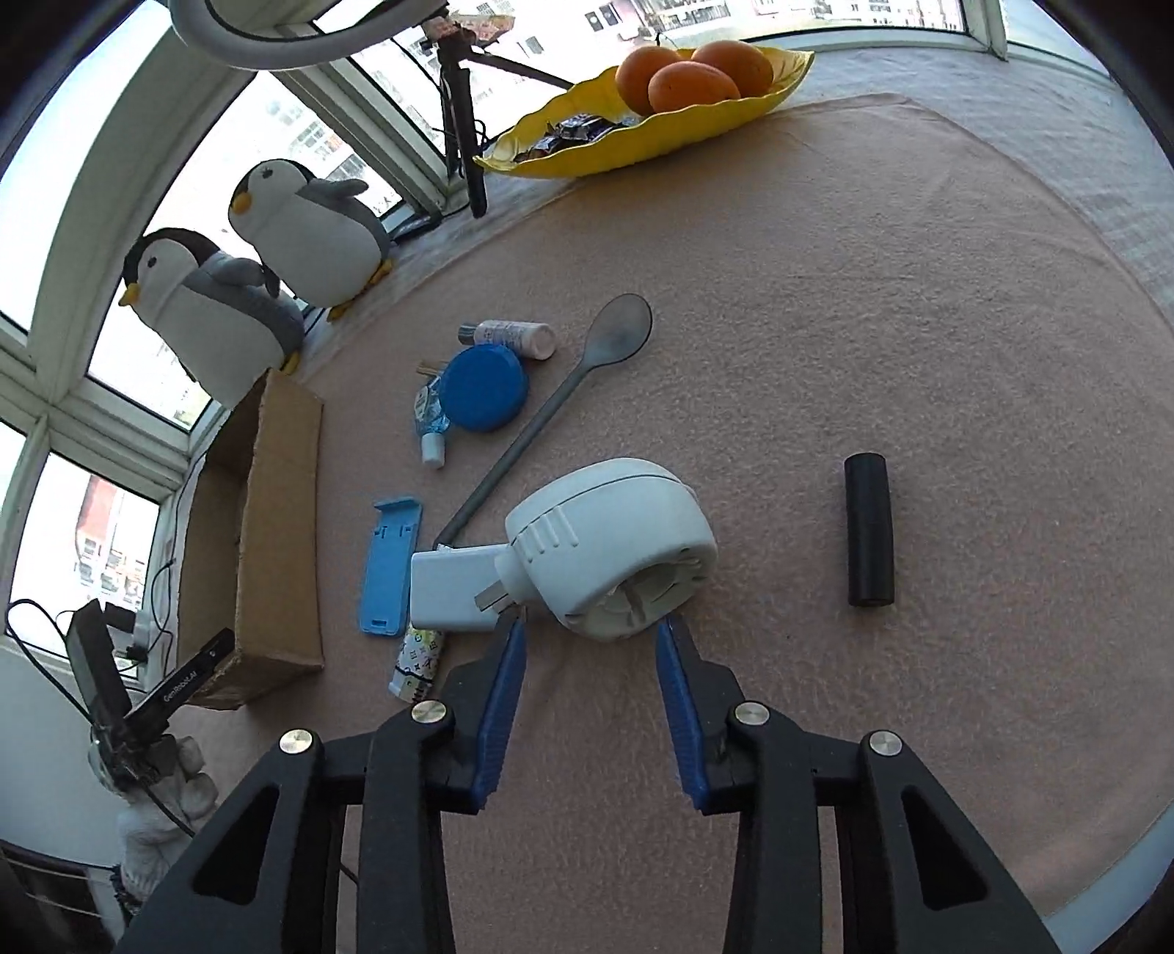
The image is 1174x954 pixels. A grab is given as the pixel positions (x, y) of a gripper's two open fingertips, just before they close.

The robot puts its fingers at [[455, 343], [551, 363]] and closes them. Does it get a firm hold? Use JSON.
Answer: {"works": true}

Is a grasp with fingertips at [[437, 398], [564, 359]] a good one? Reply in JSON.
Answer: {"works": false, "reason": "blocked"}

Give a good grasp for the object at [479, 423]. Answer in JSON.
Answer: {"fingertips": [[464, 451], [522, 318]]}

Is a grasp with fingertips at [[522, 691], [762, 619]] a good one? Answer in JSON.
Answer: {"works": false, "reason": "slips"}

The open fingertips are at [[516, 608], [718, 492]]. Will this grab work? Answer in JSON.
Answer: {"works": true}

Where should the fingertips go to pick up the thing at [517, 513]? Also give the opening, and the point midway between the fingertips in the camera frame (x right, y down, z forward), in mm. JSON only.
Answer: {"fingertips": [[517, 617], [715, 482]], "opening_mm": 86, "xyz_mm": [8, 16, 156]}

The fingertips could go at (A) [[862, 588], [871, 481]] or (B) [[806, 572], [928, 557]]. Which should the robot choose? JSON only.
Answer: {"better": "B", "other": "too_narrow"}

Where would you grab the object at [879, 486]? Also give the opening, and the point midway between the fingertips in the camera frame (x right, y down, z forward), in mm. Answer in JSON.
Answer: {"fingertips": [[816, 534], [918, 532]], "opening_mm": 39, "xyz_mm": [97, 9, 136]}

